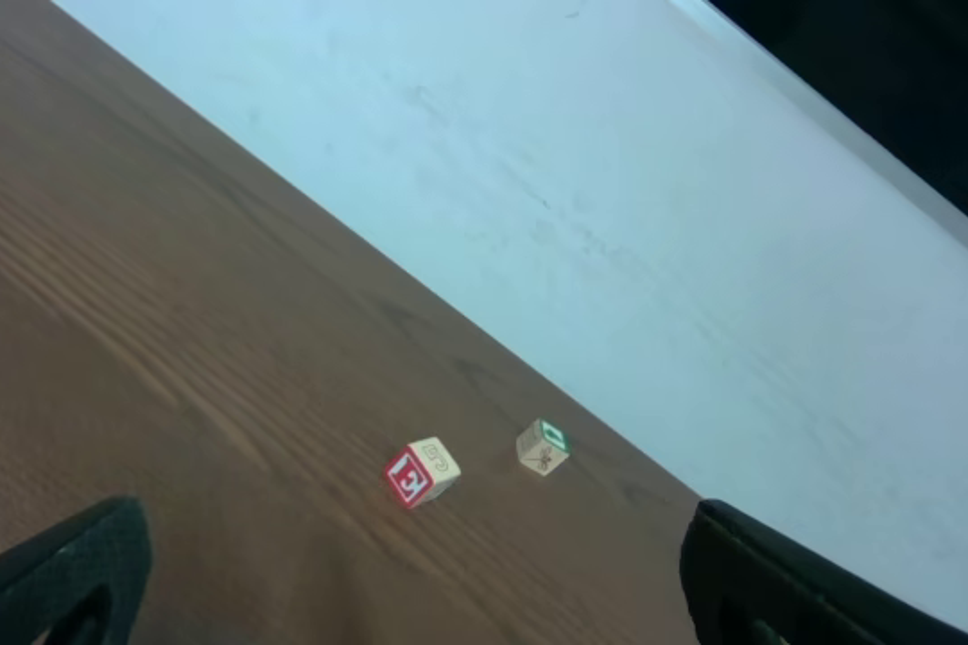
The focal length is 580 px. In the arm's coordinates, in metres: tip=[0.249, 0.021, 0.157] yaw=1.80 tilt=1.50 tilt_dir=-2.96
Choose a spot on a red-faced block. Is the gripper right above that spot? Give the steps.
Red-faced block: at (411, 475)
Spot straight below the gripper: below the picture
Gap right in the picture ≈ 0.108 m
Gap up in the picture ≈ 0.194 m
Picture right, in the arm's axes = (cos(yaw), sin(yaw)) = (cos(1.80), sin(1.80)) = (-0.227, 0.974)
Picture up, in the arm's axes = (-sin(yaw), cos(yaw)) = (-0.974, -0.227)
Move = gap right × picture right + gap up × picture up = 0.108 × (-0.227, 0.974) + 0.194 × (-0.974, -0.227) = (-0.213, 0.061) m
Goal = tip + move = (0.249, 0.021) + (-0.213, 0.061) = (0.036, 0.082) m
Distance to move = √((-0.213)² + 0.061²) = 0.222 m
Lined up (within 0.02 m)? 0.222 ≥ 0.02, so no
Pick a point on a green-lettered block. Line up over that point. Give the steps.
Green-lettered block: at (544, 447)
Spot straight below the gripper: below the picture
Gap right in the picture ≈ 0.232 m
Gap up in the picture ≈ 0.288 m
Picture right, in the arm's axes = (cos(yaw), sin(yaw)) = (cos(1.80), sin(1.80)) = (-0.227, 0.974)
Picture up, in the arm's axes = (-sin(yaw), cos(yaw)) = (-0.974, -0.227)
Move = gap right × picture right + gap up × picture up = 0.232 × (-0.227, 0.974) + 0.288 × (-0.974, -0.227) = (-0.333, 0.161) m
Goal = tip + move = (0.249, 0.021) + (-0.333, 0.161) = (-0.084, 0.182) m
Distance to move = √((-0.333)² + 0.161²) = 0.370 m
Already lined up (within 0.02 m)? 0.370 ≥ 0.02, so no
